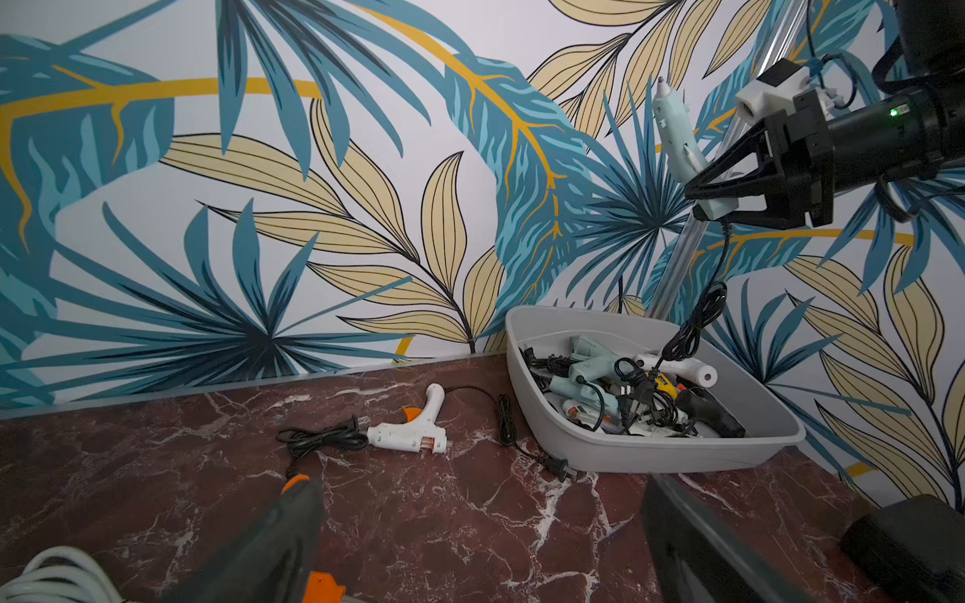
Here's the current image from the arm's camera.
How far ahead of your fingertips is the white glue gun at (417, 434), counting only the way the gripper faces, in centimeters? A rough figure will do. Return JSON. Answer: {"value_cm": 26}
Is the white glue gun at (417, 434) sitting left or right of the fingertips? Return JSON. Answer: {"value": "left"}
